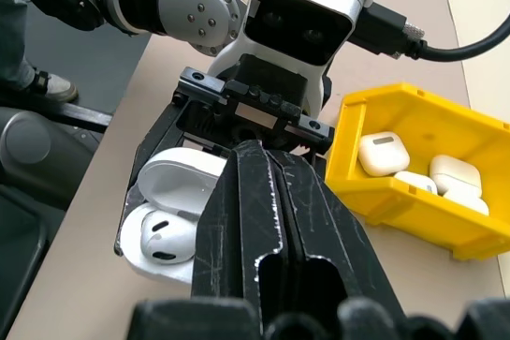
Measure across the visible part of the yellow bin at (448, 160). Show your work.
True span ≈ 12.8 cm
Opposite edges: (419, 236), (469, 109)
Span in pixels = √((469 − 419)² + (236 − 109)²) = 136 px
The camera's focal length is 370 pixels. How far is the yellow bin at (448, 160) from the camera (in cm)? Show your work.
Distance = focal length × true span ÷ span in pixels = 370 × 12.8 ÷ 136 = 34.8 cm
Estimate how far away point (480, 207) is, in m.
0.34
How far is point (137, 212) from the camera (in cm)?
14.2
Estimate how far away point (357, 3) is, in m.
0.13
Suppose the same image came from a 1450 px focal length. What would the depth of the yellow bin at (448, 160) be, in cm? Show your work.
Distance = focal length × true span ÷ span in pixels = 1450 × 12.8 ÷ 136 = 136.5 cm
